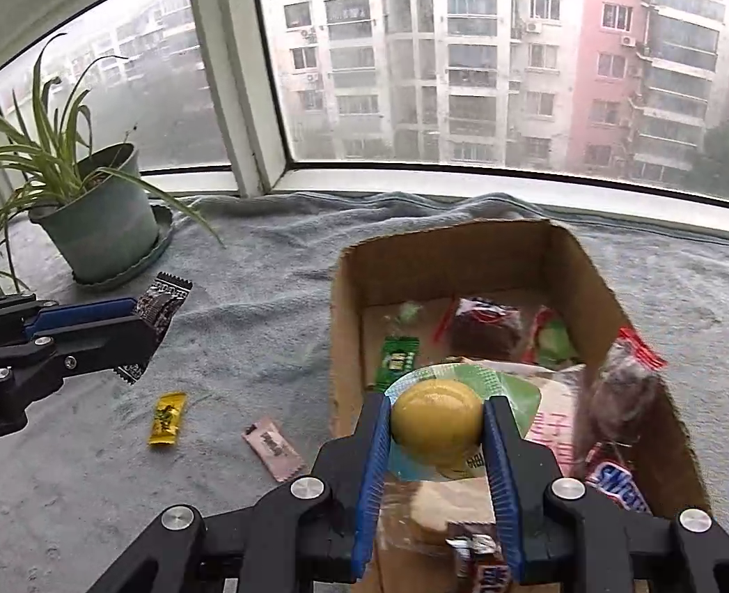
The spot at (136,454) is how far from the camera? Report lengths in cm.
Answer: 26.9 centimetres.
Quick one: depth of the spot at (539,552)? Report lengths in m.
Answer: 0.063 metres.
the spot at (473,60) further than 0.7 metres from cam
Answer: Nope.
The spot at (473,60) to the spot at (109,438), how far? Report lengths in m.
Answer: 0.451 metres.
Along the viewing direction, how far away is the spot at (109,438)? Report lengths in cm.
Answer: 28.2 centimetres.
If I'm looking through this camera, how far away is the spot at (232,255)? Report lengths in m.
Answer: 0.420 metres.
